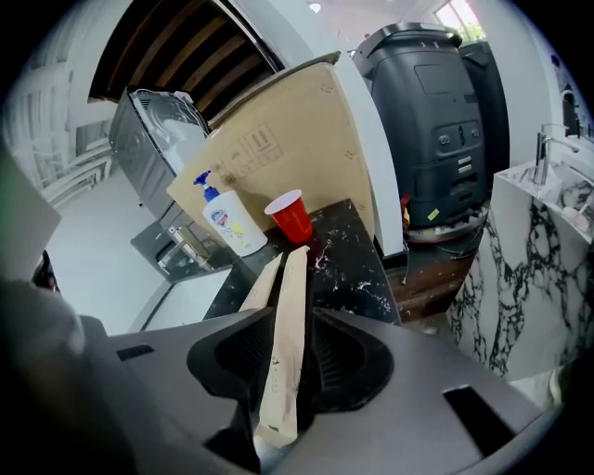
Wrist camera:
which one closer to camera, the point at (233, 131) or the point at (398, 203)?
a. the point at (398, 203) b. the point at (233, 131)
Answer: b
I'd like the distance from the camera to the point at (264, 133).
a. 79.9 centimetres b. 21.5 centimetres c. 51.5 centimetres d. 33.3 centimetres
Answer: b
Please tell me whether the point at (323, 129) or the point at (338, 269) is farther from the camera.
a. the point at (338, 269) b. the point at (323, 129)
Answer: b
